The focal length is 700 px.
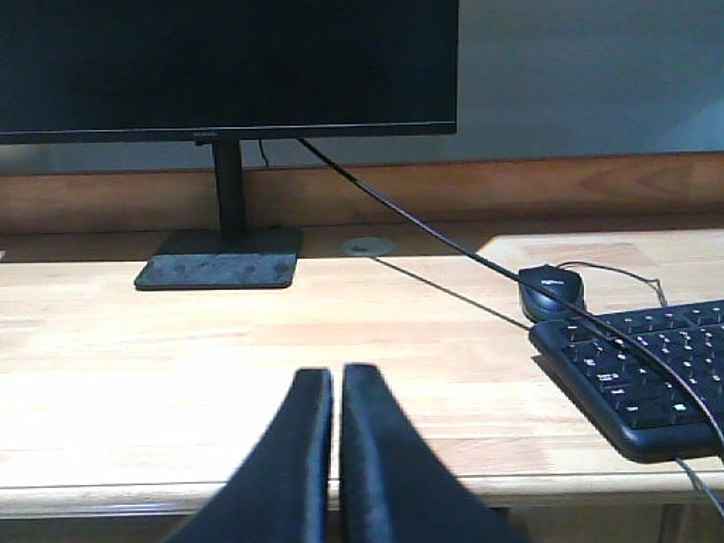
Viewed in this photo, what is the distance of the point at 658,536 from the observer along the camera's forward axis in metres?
0.54

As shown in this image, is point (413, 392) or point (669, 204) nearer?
point (413, 392)

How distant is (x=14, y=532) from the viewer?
1.627 ft

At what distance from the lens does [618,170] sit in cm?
94.0

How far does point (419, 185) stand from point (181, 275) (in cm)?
34.1

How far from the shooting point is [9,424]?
0.53 m

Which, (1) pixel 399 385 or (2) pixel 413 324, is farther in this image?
(2) pixel 413 324

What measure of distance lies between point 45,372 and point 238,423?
7.60 inches

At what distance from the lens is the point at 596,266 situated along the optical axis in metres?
0.81

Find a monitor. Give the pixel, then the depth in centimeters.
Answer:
[195,31], 70.7 centimeters

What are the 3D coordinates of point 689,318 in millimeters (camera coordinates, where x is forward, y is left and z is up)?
(611, -277, -40)

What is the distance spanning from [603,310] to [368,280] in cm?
24.1

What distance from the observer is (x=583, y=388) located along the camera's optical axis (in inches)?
20.94

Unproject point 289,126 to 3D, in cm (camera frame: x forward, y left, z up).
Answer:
(74.5, 7.8, 15.6)

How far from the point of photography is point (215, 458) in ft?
1.62

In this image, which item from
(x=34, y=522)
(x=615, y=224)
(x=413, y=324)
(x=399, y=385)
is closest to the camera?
(x=34, y=522)

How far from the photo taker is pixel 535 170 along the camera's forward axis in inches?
36.84

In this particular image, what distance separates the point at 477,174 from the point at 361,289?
0.918 ft
